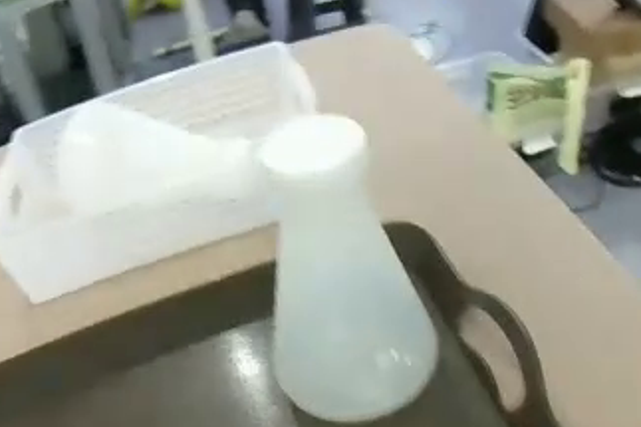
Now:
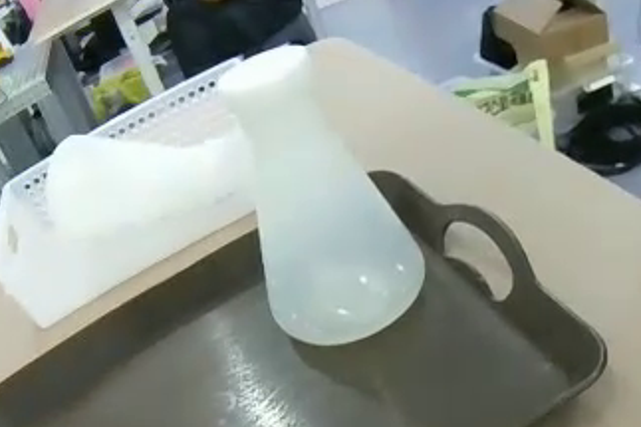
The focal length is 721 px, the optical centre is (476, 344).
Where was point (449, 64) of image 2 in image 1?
[490, 35]
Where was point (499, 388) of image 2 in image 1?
out of view
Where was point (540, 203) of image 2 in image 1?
[567, 297]
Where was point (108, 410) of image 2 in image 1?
[94, 424]
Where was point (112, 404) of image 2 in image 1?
[98, 418]
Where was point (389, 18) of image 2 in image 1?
out of view
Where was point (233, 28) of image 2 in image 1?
out of view
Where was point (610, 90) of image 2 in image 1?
out of view
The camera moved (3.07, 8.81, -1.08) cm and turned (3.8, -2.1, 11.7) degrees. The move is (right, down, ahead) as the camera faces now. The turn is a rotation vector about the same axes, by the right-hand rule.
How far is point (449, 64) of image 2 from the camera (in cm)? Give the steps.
Same point in image 1: (490, 35)
Lens distortion: too large to triangulate
Depth ≈ 283.6 cm
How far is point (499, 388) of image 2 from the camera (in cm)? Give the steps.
Same point in image 1: out of view, so can't triangulate
Depth ≈ 39.6 cm
